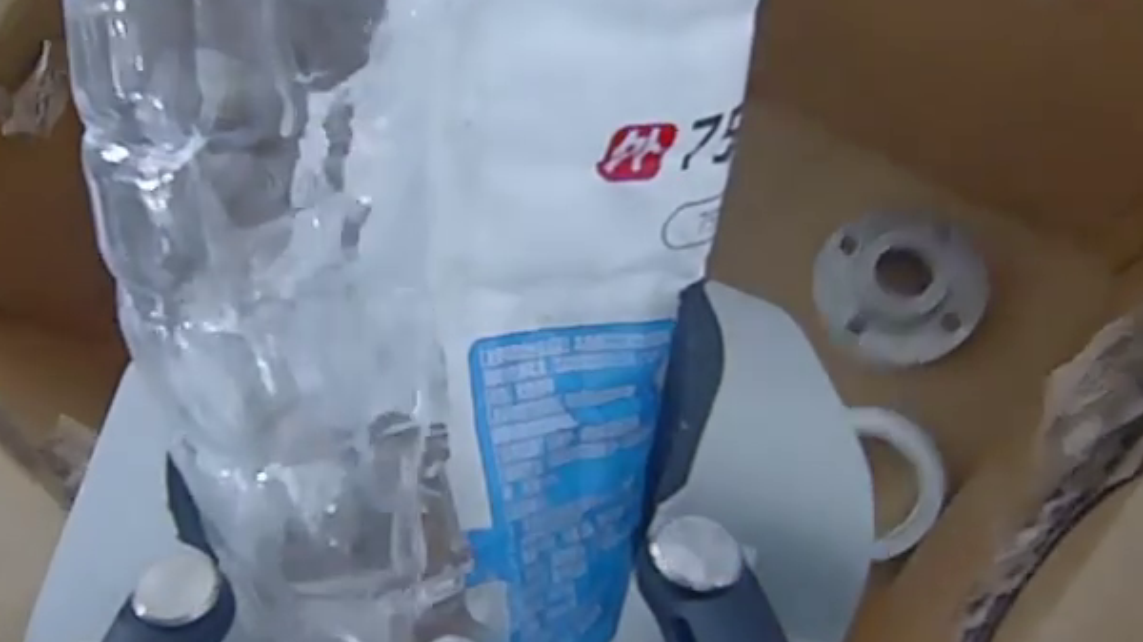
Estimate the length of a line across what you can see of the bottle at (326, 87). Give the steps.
Real span ≈ 6.1 cm
Opposite edges: (81, 110), (746, 49)
Apparent span = √((746 - 81)² + (110 - 49)²) = 668 px
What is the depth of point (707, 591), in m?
0.077
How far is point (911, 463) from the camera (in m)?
0.308
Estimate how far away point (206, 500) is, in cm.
9.6
